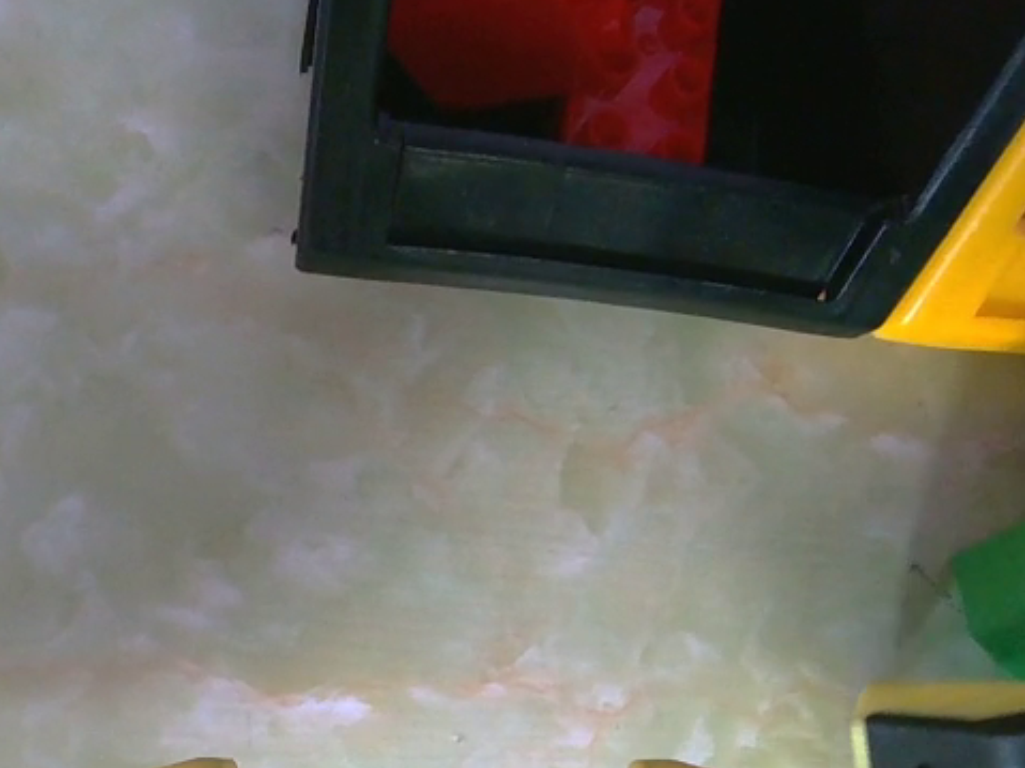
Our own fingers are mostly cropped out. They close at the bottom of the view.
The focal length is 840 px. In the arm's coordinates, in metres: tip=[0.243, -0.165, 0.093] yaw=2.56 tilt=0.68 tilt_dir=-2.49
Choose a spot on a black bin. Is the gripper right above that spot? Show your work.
Black bin: at (593, 212)
Going straight down, the gripper lands at: (332, 680)
Offset right in the picture ≈ 0.037 m
Offset up in the picture ≈ 0.083 m
Picture right, in the arm's axes = (cos(yaw), sin(yaw)) = (cos(2.56), sin(2.56)) = (-0.836, 0.549)
Picture up, in the arm's axes = (-sin(yaw), cos(yaw)) = (-0.549, -0.836)
Move = offset right * picture right + offset up * picture up = 0.037 * (-0.836, 0.549) + 0.083 * (-0.549, -0.836) = (-0.076, -0.049) m
New position = tip + move = (0.243, -0.165) + (-0.076, -0.049) = (0.167, -0.214) m
Distance to move = sqrt((-0.076)^2 + (-0.049)^2) = 0.090 m
Lined up (within 0.02 m)? 0.090 >= 0.02, so no
